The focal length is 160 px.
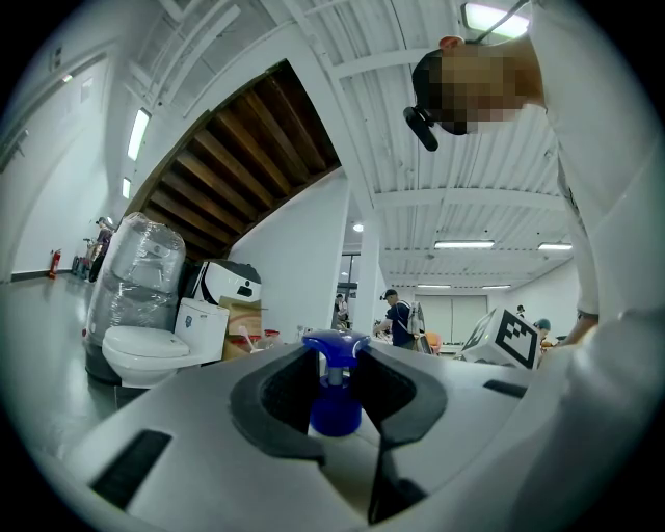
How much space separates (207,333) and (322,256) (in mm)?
1087

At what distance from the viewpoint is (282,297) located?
145.2 cm

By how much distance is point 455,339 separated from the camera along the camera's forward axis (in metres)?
4.40

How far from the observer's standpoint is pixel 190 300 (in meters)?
0.80

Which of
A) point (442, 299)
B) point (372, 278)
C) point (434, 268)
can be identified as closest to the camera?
point (372, 278)

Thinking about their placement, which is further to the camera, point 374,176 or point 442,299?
point 442,299

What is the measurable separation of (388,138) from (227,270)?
6.838 feet

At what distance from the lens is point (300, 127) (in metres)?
1.23

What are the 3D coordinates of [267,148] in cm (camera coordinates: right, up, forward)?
(-67.4, 121.5, 133.7)

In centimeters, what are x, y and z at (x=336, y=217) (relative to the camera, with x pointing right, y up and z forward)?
(3.8, 49.4, 159.6)

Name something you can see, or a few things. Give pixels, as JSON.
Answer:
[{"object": "soap dispenser", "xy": [335, 399]}]

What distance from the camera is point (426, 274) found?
4676mm

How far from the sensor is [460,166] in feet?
4.73

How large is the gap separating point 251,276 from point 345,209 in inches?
46.46

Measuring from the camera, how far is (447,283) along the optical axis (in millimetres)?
4365

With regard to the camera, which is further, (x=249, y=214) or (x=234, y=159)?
(x=249, y=214)

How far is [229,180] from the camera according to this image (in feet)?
4.67

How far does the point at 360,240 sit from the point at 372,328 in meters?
2.59
